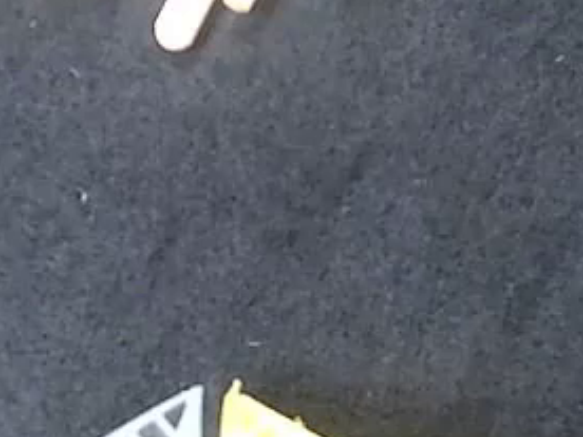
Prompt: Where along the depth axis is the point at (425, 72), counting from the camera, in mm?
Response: 137mm

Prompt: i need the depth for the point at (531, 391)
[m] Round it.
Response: 0.13m

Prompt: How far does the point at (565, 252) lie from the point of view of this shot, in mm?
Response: 135mm

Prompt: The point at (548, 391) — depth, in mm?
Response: 133mm

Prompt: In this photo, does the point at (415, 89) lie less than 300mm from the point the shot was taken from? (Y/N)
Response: Y

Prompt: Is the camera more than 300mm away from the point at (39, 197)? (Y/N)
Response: N

